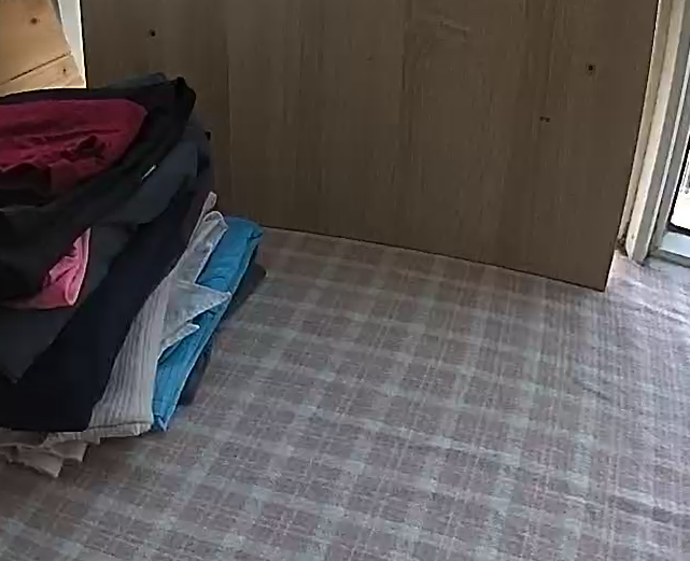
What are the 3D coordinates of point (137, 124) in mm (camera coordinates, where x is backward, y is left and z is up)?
(-448, 143, 117)

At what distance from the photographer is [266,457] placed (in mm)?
413

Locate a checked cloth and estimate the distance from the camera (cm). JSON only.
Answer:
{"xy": [515, 554], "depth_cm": 35.2}

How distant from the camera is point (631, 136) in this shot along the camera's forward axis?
0.526 meters

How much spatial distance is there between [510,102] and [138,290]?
0.345 m

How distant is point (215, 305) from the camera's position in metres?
0.467

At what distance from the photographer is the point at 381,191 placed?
24.49 inches

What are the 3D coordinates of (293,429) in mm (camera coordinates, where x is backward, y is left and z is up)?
(-435, 35, -99)

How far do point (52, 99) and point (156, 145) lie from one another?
0.371 ft

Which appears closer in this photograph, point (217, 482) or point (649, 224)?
point (217, 482)

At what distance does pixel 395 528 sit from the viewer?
367mm

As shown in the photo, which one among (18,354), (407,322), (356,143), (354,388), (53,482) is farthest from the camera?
(356,143)

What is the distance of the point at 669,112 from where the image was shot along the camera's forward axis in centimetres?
57.4

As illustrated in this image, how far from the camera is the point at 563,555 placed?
351 mm

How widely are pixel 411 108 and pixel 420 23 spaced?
7.9cm

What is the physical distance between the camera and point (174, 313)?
46.1cm

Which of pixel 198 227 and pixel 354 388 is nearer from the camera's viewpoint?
pixel 354 388

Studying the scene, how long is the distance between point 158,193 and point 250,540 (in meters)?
0.236
